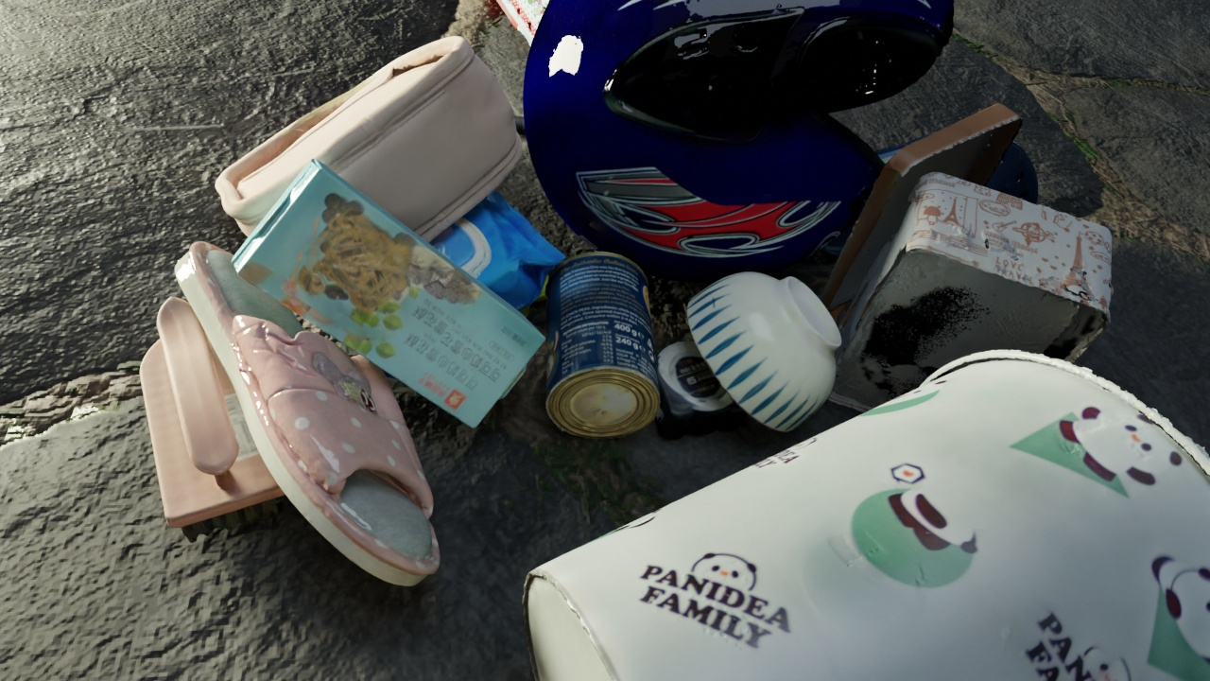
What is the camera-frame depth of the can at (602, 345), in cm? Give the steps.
Edge pixels: (602, 251), (602, 438)
Actual size across the view ≈ 12.8 cm
Size in pixels = 438 - 251 = 187 px
Focal length ≈ 870 px
Distance = focal length × actual size / size in pixels = 870 × 12.8 / 187 = 59.6 cm
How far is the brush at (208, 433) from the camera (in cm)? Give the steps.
Edge pixels: (166, 298), (264, 508)
Actual size across the view ≈ 13.4 cm
Size in pixels = √((264 - 166)² + (508 - 298)²) = 232 px
Distance = focal length × actual size / size in pixels = 870 × 13.4 / 232 = 50.2 cm
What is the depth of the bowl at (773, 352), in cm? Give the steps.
Edge pixels: (719, 279), (817, 409)
Actual size across the view ≈ 11.3 cm
Size in pixels = √((817 - 719)² + (409 - 279)²) = 163 px
Distance = focal length × actual size / size in pixels = 870 × 11.3 / 163 = 60.3 cm
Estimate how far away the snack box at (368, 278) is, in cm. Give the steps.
Edge pixels: (269, 210), (510, 390)
Actual size across the view ≈ 18.0 cm
Size in pixels = √((510 - 269)² + (390 - 210)²) = 301 px
Distance = focal length × actual size / size in pixels = 870 × 18.0 / 301 = 52.0 cm
